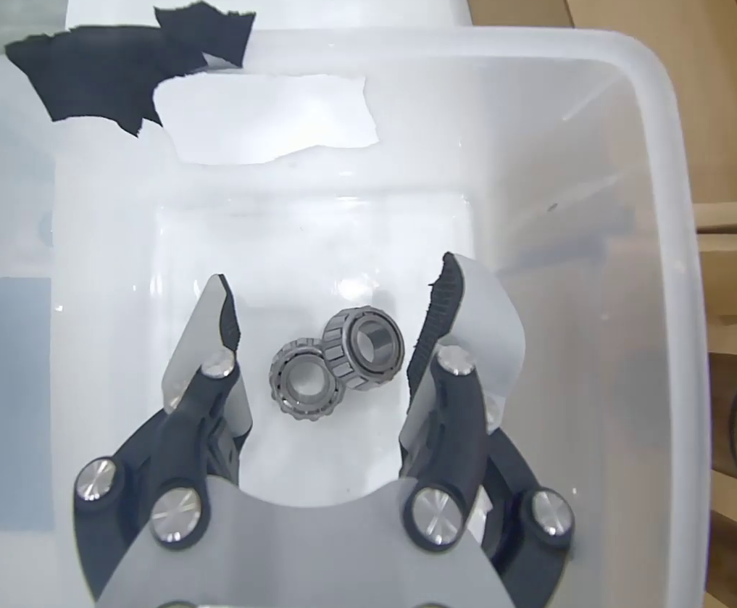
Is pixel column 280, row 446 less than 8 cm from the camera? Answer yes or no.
no

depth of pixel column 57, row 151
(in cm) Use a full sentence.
Measured from the camera, pixel column 57, row 151 is 10.2 cm away.

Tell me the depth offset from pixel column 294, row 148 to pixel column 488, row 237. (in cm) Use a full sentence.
The depth of pixel column 488, row 237 exceeds that of pixel column 294, row 148 by 5.0 cm.

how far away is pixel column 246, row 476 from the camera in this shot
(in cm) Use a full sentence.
Pixel column 246, row 476 is at a depth of 16.8 cm.

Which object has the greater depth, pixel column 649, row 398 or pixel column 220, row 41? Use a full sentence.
Of the pair pixel column 649, row 398 and pixel column 220, row 41, the one farther out is pixel column 649, row 398.

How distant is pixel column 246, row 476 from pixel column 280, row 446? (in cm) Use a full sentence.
A straight line from pixel column 280, row 446 to pixel column 246, row 476 would be 2.3 cm long.

